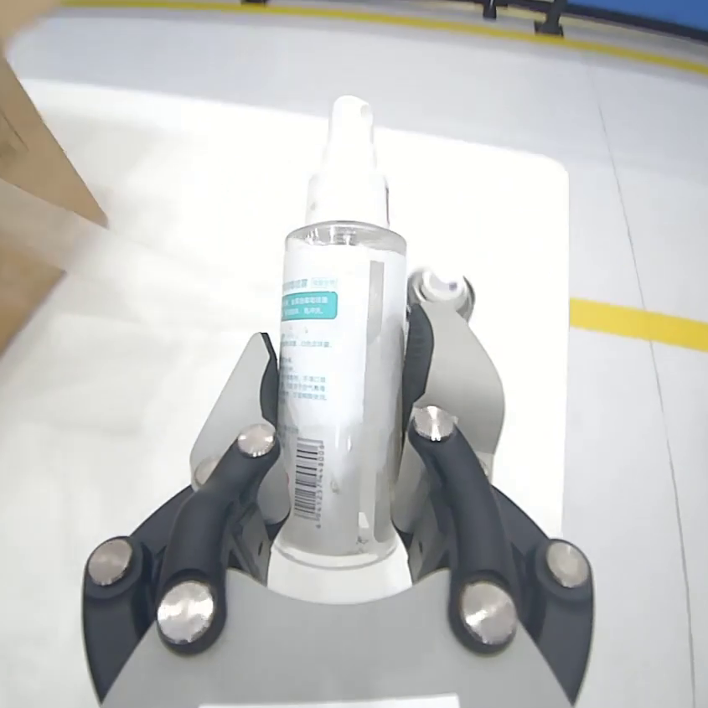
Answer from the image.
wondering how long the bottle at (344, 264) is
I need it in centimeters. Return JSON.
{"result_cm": 13.4}
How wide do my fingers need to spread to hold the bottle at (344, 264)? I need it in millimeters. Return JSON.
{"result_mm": 34}
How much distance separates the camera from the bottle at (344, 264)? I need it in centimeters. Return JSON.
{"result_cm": 10.7}
